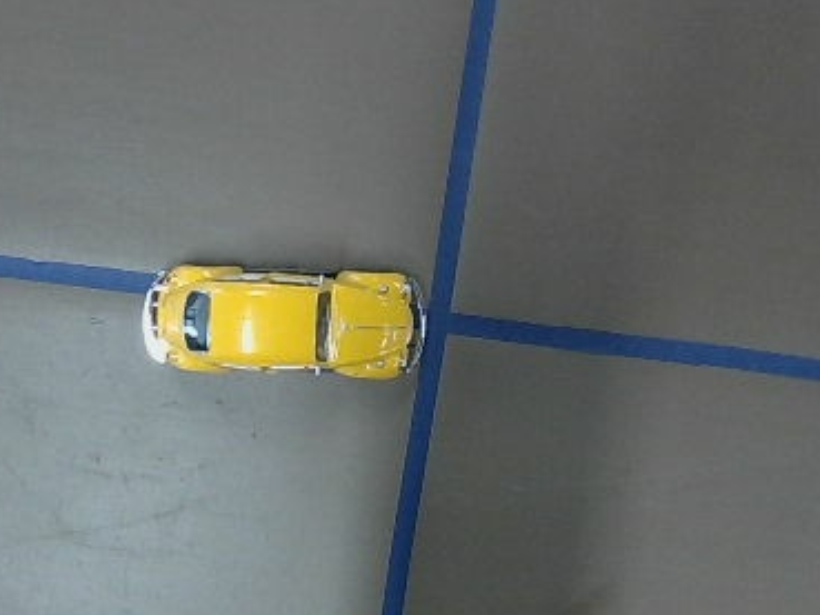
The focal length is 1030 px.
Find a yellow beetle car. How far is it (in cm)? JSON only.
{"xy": [214, 318], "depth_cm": 43.8}
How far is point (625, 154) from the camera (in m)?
0.459
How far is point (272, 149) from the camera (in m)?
0.464
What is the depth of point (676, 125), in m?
0.456
